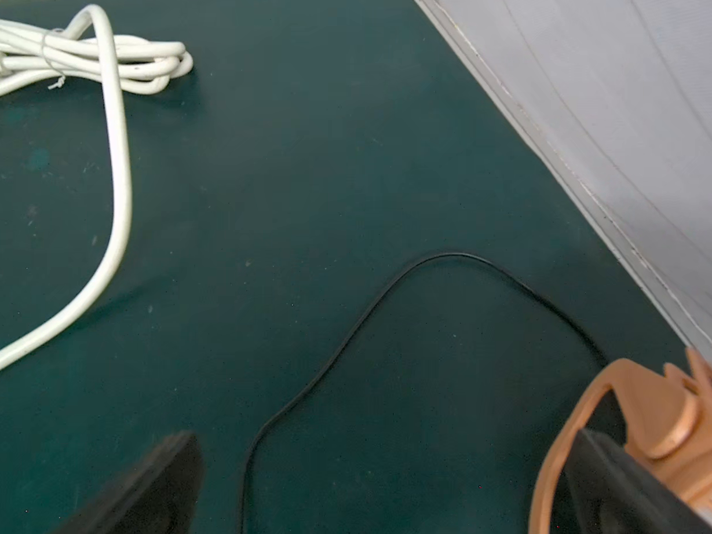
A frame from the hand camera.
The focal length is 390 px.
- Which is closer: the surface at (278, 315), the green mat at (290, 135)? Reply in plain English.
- Between the surface at (278, 315) and the green mat at (290, 135), the one that comes first in depth is the surface at (278, 315).
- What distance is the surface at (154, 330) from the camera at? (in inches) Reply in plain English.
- Along the camera's viewing axis, the surface at (154, 330) is 8.3 in out.
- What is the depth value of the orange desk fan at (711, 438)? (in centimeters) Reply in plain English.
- The orange desk fan at (711, 438) appears at a camera distance of 10.6 cm.
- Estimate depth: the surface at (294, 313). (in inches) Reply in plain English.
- From where the picture was taken, the surface at (294, 313) is about 8.6 in away.
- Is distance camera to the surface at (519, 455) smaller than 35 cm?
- Yep.
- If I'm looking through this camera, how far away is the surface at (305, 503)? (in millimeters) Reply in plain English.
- From the lens, the surface at (305, 503) is about 182 mm away.
